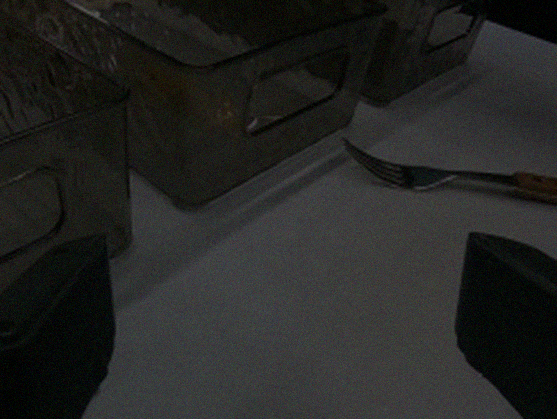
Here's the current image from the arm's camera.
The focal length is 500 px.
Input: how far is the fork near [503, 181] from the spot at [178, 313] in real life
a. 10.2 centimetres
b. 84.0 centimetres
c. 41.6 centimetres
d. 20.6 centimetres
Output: d
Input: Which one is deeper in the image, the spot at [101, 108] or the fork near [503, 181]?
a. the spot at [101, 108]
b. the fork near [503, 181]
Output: b
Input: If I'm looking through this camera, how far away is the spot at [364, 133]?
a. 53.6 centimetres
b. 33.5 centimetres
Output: b
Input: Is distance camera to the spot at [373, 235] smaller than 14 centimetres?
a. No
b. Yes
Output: a
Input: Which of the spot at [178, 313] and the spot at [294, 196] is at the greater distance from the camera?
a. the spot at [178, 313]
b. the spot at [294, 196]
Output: b
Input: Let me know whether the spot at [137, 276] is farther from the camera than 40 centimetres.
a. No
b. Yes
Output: a
